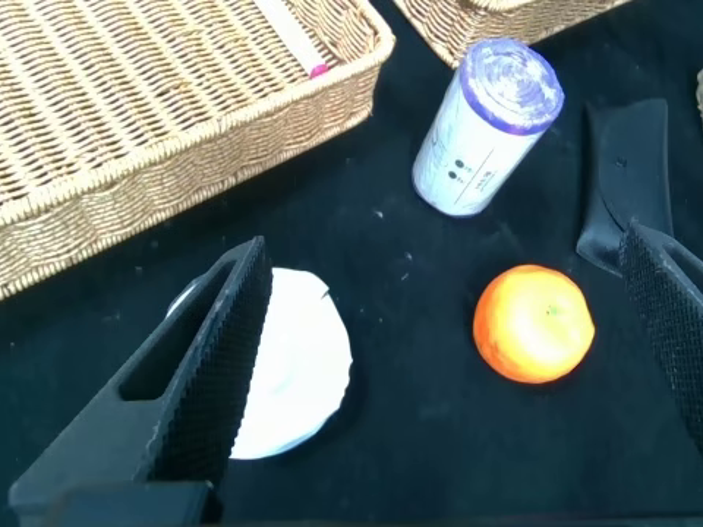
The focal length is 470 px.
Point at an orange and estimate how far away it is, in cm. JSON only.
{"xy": [533, 322], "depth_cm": 28.3}
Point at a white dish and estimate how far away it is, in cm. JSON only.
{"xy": [299, 366], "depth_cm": 25.5}
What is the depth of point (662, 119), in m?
0.419
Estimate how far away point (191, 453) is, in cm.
7.8
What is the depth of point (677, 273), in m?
0.099
